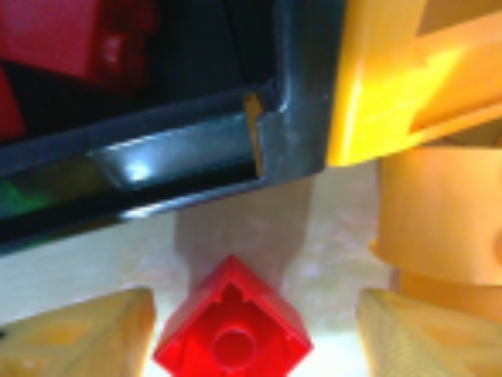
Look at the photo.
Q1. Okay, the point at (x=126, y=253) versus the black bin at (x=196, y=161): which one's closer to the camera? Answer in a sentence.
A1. Of the black bin at (x=196, y=161) and the point at (x=126, y=253), the one nearer the lens is the black bin at (x=196, y=161).

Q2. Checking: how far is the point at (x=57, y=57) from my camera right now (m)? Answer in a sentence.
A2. The image puts the point at (x=57, y=57) at a depth of 0.065 meters.

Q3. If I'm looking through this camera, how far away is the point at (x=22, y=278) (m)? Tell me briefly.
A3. The depth at the point at (x=22, y=278) is 0.102 meters.

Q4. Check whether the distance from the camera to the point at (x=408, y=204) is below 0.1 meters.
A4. yep

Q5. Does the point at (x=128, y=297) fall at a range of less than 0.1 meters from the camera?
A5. yep

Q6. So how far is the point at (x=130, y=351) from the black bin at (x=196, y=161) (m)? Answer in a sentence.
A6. Going straight from the point at (x=130, y=351) to the black bin at (x=196, y=161) covers 0.052 meters.

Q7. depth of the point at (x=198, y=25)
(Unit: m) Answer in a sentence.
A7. The estimated depth of the point at (x=198, y=25) from the camera is 0.094 meters.

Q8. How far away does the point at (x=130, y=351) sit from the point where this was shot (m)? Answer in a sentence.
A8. Seen from the camera, the point at (x=130, y=351) lies at a depth of 0.077 meters.

